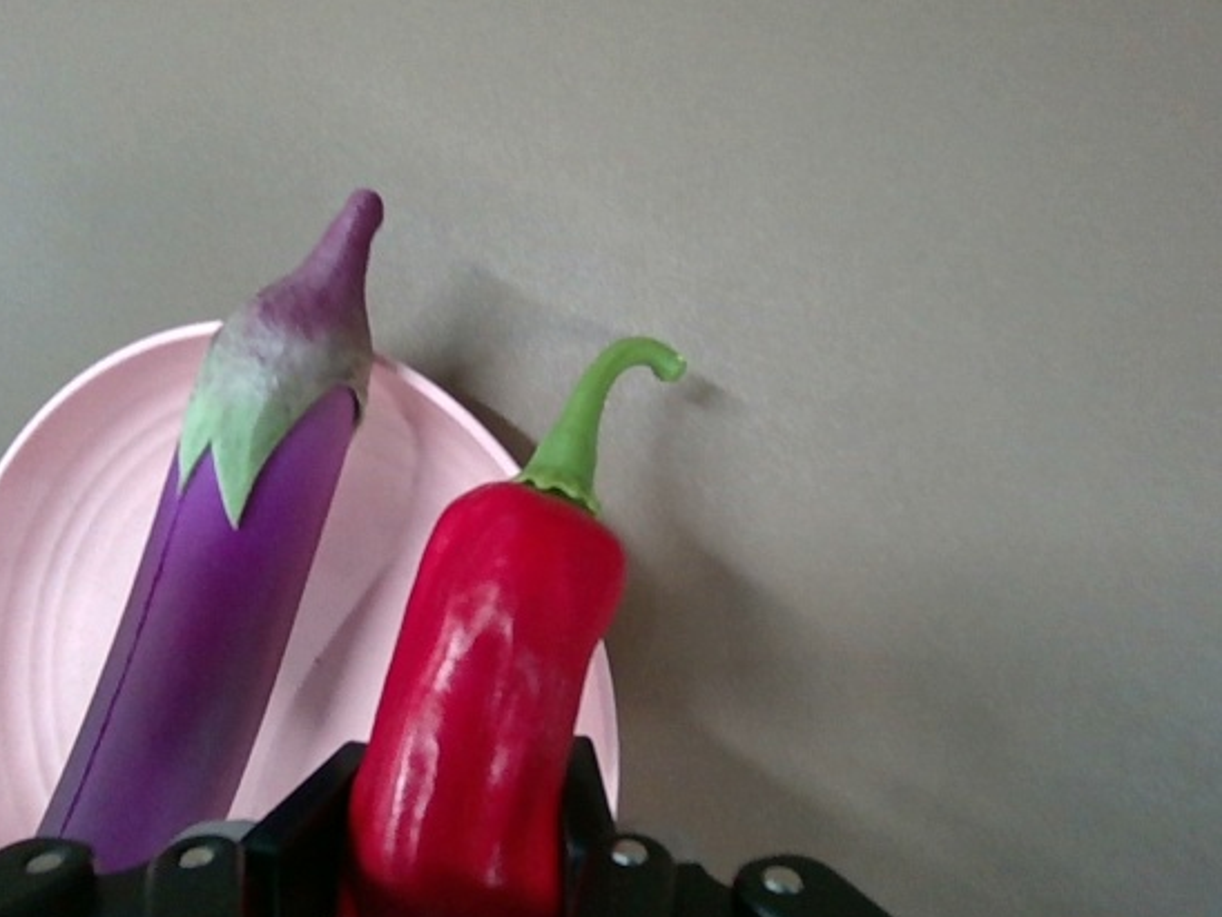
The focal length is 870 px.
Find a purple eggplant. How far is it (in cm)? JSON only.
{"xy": [219, 616], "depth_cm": 18.1}
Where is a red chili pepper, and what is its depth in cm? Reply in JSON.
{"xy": [485, 663], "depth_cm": 12.7}
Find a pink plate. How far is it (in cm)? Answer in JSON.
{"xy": [30, 594], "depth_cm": 25.0}
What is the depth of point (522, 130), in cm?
21.6
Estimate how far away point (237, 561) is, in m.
0.179
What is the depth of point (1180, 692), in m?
0.171
